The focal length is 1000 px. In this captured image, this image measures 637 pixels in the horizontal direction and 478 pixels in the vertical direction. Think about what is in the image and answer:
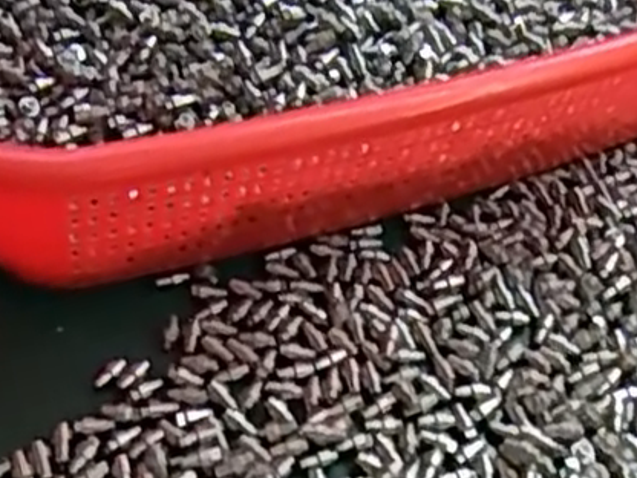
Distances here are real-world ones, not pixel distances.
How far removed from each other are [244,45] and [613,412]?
0.485 feet

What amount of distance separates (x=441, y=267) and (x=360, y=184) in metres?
0.039

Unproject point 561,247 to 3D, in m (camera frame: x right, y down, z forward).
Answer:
(0.074, 0.002, 0.308)

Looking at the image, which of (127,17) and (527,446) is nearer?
(527,446)

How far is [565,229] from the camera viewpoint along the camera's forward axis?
0.312m

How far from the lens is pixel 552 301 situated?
0.300m

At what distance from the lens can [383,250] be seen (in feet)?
1.000

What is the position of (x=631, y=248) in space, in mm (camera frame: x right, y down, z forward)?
(96, 3, 312)

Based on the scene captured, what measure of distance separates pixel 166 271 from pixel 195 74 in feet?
0.192

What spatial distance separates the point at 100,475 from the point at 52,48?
0.127 metres

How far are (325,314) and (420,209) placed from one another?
0.049 metres

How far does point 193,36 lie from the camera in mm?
297

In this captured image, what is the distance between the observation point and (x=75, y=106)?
0.948ft

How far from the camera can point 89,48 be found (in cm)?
29.8

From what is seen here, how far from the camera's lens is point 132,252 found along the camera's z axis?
271mm

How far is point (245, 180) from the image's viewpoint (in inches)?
10.31

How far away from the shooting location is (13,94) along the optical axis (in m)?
0.290

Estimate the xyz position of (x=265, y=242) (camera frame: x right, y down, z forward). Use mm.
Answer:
(-15, 1, 292)

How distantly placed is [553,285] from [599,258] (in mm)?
18
